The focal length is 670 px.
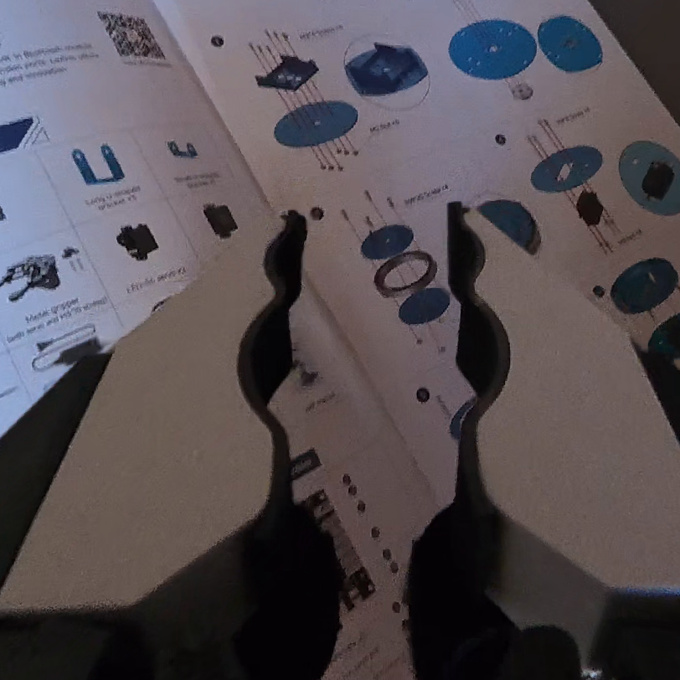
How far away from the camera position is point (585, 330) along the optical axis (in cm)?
9.6

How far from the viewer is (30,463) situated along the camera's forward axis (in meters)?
0.082

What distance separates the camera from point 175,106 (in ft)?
0.822

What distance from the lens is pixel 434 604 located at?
0.219 metres

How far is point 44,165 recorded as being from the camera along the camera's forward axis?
22.1 cm

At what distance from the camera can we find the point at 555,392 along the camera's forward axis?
0.087 meters

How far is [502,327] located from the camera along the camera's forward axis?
0.320 ft

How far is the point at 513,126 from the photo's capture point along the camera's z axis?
0.295m
